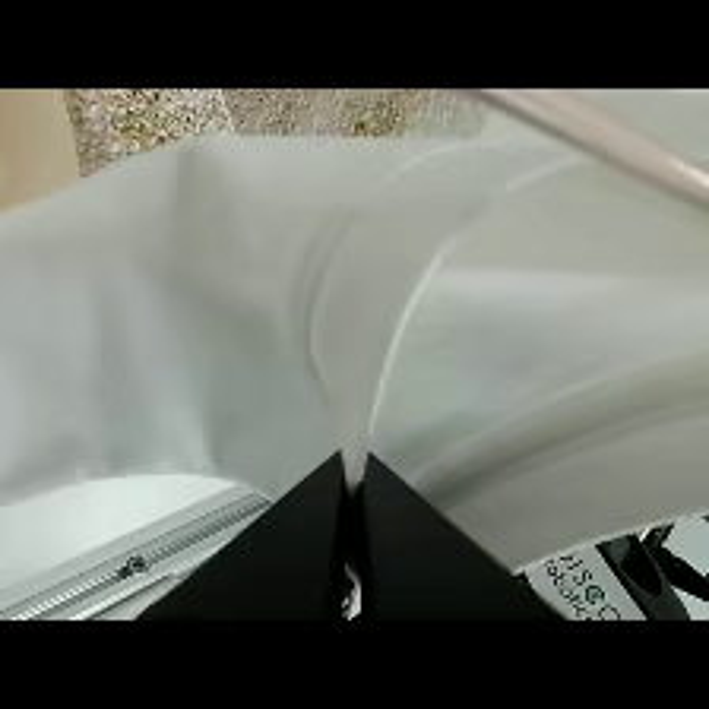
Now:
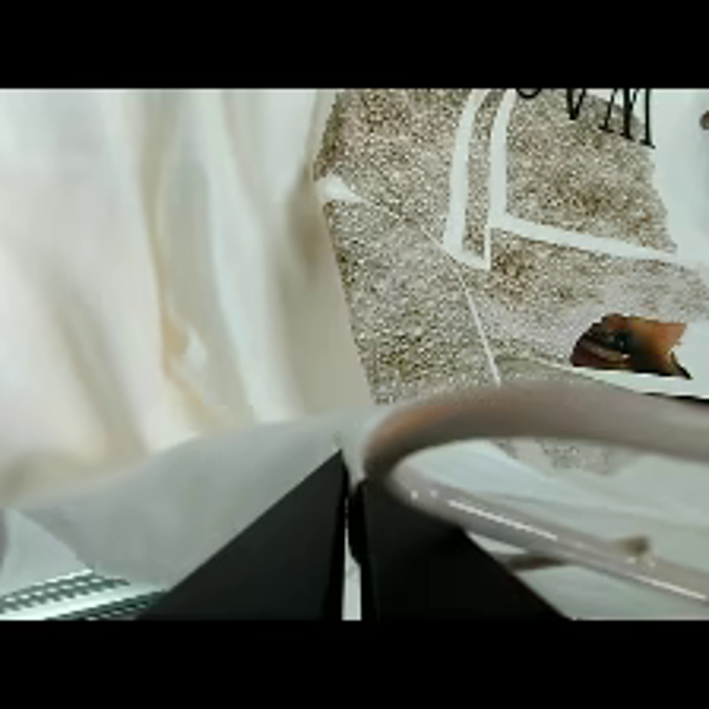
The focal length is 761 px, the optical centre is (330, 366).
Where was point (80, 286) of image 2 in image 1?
out of view
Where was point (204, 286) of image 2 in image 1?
out of view
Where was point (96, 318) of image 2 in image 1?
out of view
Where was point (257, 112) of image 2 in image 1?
out of view
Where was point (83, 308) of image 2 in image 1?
out of view
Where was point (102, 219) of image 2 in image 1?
out of view
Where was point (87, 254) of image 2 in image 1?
out of view
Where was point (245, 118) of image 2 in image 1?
out of view
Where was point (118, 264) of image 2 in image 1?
out of view
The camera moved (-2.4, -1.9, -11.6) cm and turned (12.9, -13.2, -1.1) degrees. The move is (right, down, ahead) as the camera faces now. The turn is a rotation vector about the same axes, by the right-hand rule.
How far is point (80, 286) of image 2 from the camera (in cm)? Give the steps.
Match in image 1: out of view, so can't triangulate
Estimated depth: about 28.0 cm
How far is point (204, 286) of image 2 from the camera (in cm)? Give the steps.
Match in image 1: out of view, so can't triangulate
Estimated depth: about 30.9 cm
